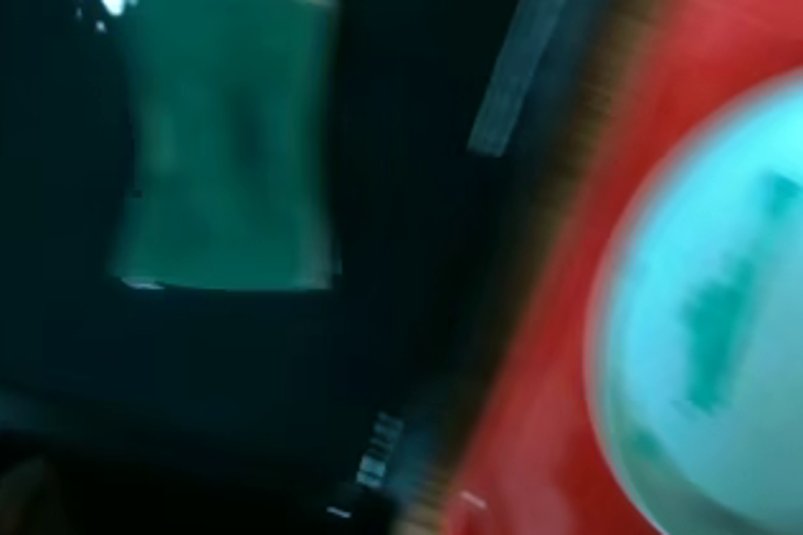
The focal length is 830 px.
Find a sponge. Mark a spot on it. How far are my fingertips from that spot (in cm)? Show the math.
Where the fingertips would meet: pixel (441, 501), depth ≈ 9.5 cm
Sponge: pixel (229, 133), depth ≈ 25.7 cm
Forward = object depth - fingertip depth = 25.7 - 9.5 = 16.2 cm
Right of the fingertips ≈ -6.8 cm
Down from the fingertips ≈ -5.8 cm
Straight-line distance = √(forward² + right² + down²) = √(16.2² + (-6.8)² + (-5.8)²) = 18.5 cm
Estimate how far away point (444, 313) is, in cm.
27.8
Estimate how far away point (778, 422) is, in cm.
29.4
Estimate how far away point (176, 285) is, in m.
0.266
